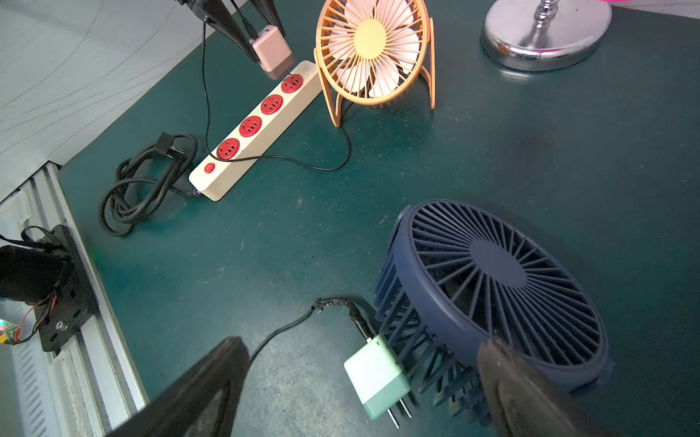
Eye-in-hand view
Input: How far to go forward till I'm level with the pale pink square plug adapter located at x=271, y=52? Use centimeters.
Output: Estimated 29.4 cm.
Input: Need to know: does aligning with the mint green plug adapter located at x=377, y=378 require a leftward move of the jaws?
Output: no
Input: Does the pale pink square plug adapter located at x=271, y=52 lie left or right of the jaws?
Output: Left, I think.
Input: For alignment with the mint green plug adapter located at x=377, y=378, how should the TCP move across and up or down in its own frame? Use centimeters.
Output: Aligning the claw with the mint green plug adapter located at x=377, y=378 in the gripper's frame takes 1.6 cm right and 11.7 cm down.
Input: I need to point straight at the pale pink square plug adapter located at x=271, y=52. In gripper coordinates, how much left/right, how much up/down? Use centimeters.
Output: To line the gripper up with the pale pink square plug adapter located at x=271, y=52 in its own frame, it should move 10.9 cm left and 11.9 cm up.
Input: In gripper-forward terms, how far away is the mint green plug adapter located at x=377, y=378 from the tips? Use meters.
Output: About 0.063 m.
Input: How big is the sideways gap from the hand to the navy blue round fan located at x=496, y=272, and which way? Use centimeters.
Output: Something like 9.1 cm right.
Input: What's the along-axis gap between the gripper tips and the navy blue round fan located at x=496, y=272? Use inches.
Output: The navy blue round fan located at x=496, y=272 is 2.6 in ahead.
